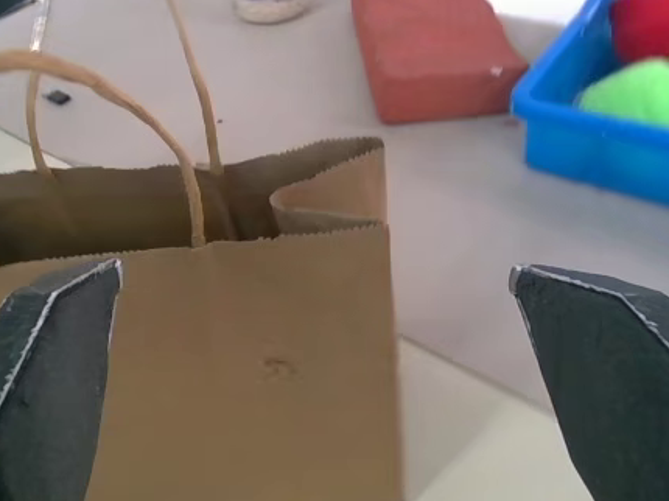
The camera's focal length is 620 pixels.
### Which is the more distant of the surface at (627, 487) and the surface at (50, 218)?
The surface at (50, 218).

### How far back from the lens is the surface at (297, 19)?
64.6 cm.

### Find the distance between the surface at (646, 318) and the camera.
7.6 cm.

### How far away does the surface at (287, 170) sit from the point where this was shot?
23.3 cm.

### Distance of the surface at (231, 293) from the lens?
20.4 cm.

